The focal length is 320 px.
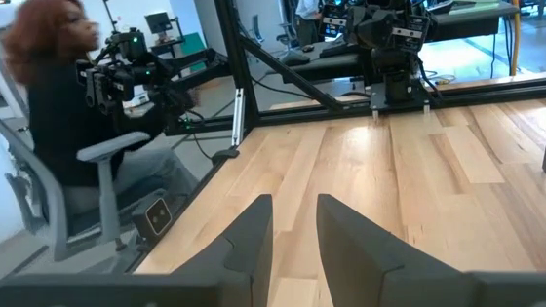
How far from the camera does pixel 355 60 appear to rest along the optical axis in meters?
1.075

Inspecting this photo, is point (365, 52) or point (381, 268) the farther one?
point (365, 52)

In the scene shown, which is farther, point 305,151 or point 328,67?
point 328,67

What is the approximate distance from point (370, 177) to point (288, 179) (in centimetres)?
13.7

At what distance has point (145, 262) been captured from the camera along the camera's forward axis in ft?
1.397

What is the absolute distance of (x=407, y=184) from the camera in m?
0.465

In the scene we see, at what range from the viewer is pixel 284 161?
0.617 metres

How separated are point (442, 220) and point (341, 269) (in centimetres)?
35.5

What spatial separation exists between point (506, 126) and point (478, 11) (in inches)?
18.89

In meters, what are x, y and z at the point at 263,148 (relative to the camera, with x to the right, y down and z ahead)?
(-0.021, -0.011, 0.701)

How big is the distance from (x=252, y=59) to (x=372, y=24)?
1.217ft

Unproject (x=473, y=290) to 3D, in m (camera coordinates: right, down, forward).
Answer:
(0.024, 0.017, 0.039)

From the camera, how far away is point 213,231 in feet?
1.501

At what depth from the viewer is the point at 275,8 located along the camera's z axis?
456.1 cm

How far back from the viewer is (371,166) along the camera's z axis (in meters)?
0.532

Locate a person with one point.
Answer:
(57,99)

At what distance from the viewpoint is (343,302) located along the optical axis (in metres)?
0.082
